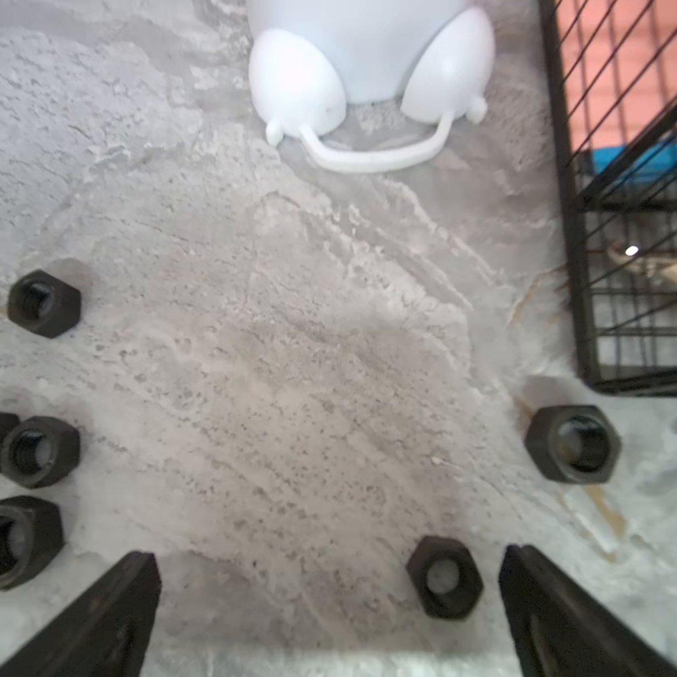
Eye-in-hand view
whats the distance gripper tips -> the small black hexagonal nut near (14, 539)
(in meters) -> 0.096 meters.
